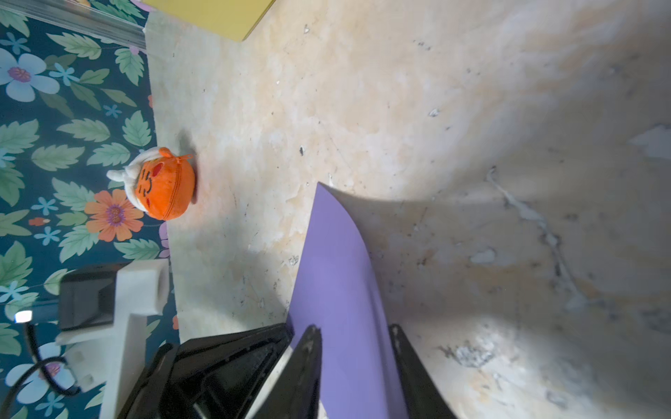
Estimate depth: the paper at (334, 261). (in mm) Its depth is about 167 millimetres.
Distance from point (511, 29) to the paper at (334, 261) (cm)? Roughly 14.7 centimetres.
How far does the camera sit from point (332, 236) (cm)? 16.6 centimetres, roughly.
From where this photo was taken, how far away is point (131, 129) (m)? Close to 0.556 metres.
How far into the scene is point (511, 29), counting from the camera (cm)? About 9.3 centimetres from the camera.
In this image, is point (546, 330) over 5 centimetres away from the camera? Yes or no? Yes
